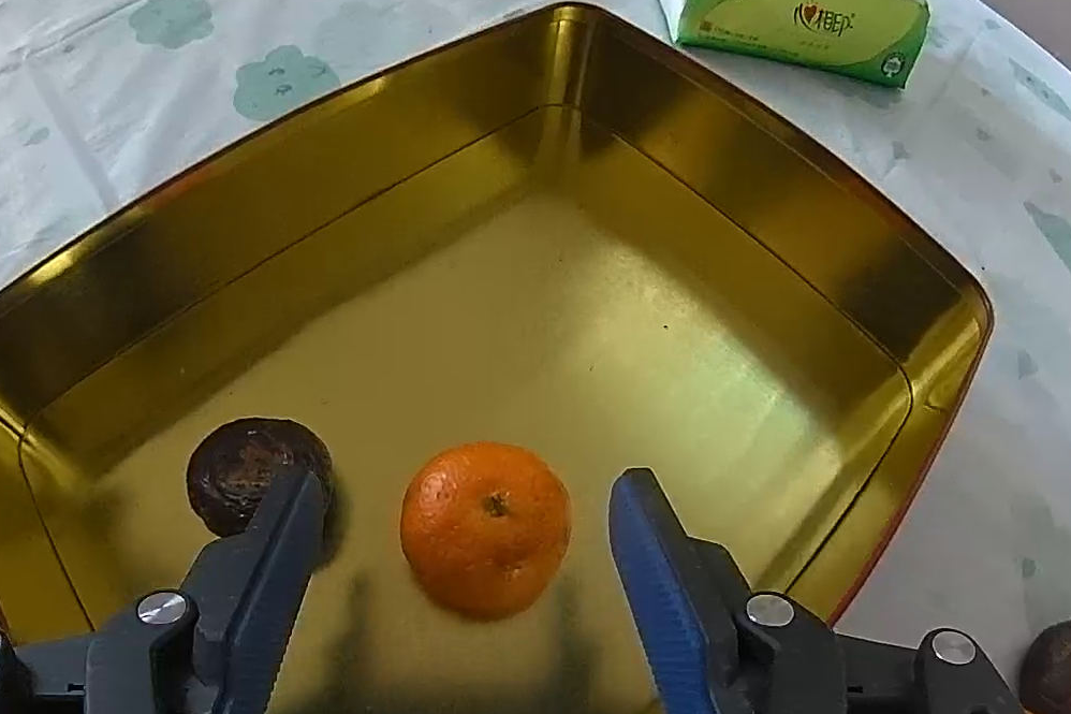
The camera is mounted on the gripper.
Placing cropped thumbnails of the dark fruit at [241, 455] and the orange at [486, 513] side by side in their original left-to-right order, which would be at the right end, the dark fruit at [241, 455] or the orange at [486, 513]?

the orange

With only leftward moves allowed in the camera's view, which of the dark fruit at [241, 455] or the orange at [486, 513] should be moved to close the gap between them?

the orange

